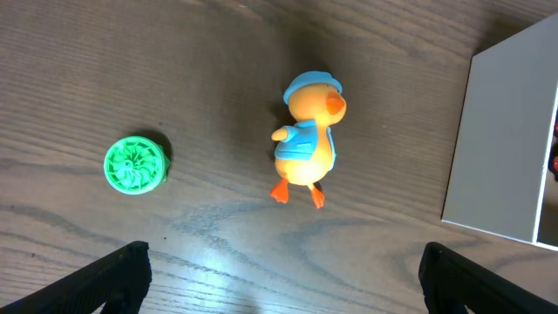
To fit around the small green disc, the fingers should spread 5.3 centimetres.
